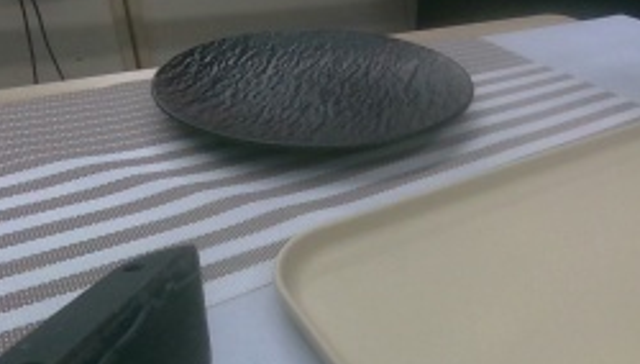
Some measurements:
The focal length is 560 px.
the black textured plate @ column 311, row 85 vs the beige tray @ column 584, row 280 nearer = The beige tray.
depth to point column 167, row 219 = 0.283 metres.
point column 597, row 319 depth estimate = 0.208 metres.
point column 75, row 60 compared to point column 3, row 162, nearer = Point column 3, row 162.
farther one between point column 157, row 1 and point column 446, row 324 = Point column 157, row 1.
